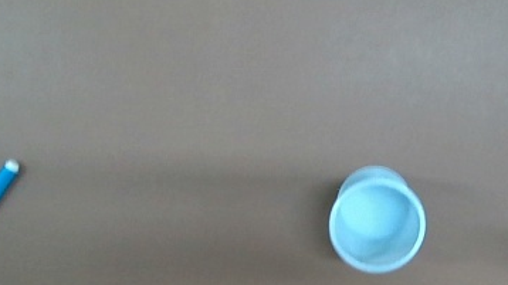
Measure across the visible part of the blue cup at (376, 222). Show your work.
Real size ≈ 9.4 cm
Endpoints: (342, 188), (411, 257)
Size in the image = √((411 − 342)² + (257 − 188)²) = 98 px
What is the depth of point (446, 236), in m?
0.613
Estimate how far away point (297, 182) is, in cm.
61.0
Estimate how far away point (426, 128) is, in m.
0.591
